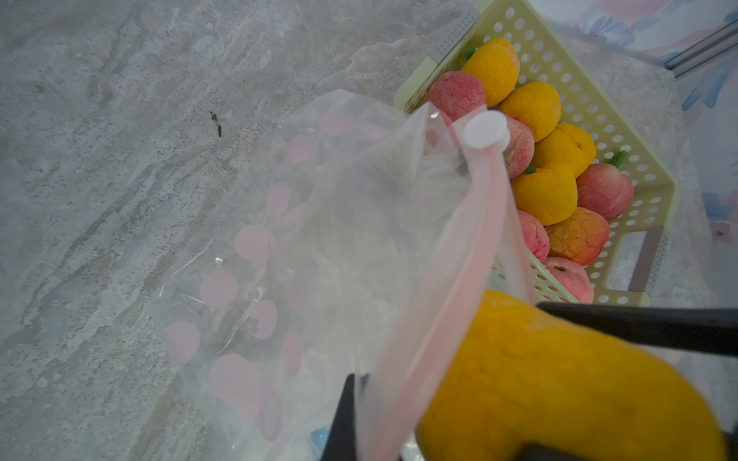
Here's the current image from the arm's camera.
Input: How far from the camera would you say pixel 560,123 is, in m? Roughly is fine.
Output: 0.32 m
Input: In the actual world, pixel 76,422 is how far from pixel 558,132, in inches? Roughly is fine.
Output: 19 in
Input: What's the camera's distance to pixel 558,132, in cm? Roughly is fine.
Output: 31 cm
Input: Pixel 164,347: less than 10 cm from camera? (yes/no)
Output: no
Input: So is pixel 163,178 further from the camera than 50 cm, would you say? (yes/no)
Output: no
